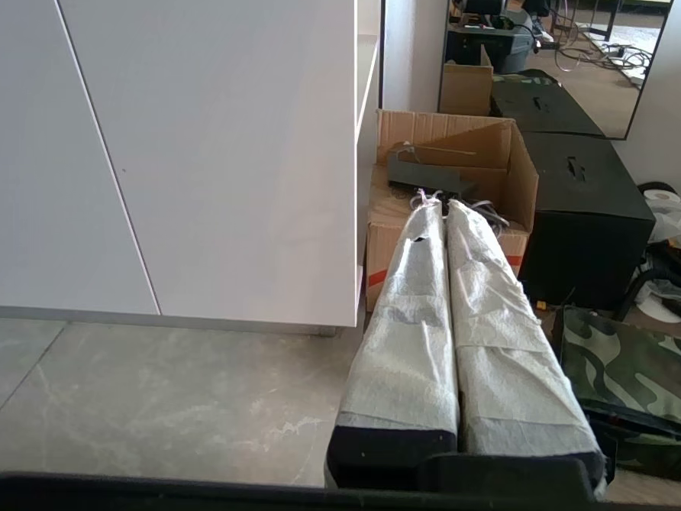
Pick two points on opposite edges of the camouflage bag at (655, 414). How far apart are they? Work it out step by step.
Physical span ≈ 22.6 cm
Edge pixels: (641, 472), (676, 337)
Span in the image = √((676 − 641)² + (472 − 337)²) = 139 px
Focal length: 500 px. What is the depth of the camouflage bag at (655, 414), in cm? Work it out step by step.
Distance from the camera = focal length × physical span ÷ span in the image = 500 × 22.6 ÷ 139 = 81.3 cm
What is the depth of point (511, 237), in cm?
93.9
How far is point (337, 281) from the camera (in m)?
0.833
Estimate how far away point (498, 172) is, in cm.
111.9
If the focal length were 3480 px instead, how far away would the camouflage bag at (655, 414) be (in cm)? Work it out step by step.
Distance from the camera = focal length × physical span ÷ span in the image = 3480 × 22.6 ÷ 139 = 565.8 cm
